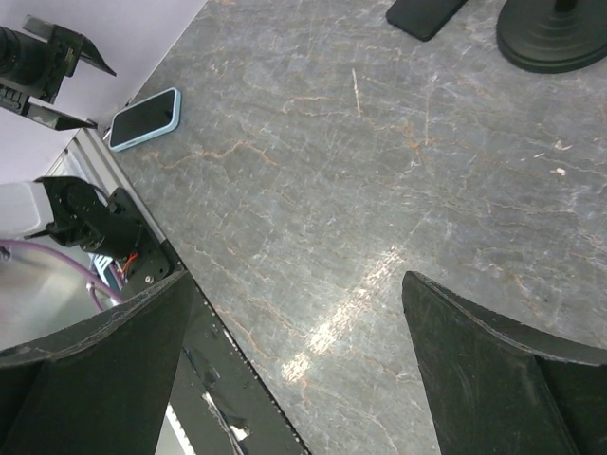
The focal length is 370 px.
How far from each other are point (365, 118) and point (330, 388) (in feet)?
0.971

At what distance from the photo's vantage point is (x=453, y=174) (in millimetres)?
367

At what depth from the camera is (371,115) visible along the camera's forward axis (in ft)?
1.400

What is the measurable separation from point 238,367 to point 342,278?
0.159 metres

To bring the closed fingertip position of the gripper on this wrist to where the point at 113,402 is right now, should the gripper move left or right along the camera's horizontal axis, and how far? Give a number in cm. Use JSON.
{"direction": "left", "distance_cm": 4.3}

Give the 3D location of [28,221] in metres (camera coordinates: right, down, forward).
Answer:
(-0.299, -0.008, 0.403)

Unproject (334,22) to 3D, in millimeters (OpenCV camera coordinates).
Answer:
(43, -273, 488)

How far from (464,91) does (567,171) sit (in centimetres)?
12.8

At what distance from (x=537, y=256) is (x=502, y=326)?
0.276 m

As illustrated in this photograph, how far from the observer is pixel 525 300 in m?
0.312

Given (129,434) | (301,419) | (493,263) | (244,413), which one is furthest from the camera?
(244,413)

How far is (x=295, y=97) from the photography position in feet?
1.594

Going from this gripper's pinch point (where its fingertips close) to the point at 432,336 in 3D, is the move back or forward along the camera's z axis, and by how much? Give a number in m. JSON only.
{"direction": "back", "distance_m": 0.033}

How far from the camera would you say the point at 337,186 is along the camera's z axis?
424 millimetres

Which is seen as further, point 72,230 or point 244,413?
point 72,230

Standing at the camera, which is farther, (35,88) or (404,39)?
(35,88)

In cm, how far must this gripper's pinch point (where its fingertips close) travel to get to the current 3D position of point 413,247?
24.5

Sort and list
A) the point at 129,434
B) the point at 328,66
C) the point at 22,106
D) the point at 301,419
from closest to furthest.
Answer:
the point at 129,434 < the point at 301,419 < the point at 328,66 < the point at 22,106

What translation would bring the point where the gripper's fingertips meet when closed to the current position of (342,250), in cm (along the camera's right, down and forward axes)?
(4.6, 0.3, 25.1)

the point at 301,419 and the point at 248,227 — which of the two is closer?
the point at 301,419

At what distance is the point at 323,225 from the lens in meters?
0.419

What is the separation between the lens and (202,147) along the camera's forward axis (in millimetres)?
543

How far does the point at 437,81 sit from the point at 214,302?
0.364 m

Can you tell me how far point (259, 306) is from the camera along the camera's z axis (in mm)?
430

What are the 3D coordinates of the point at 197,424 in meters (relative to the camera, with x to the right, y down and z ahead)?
(-0.120, 0.226, 0.423)

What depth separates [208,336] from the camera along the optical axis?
451mm

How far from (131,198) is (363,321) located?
420mm
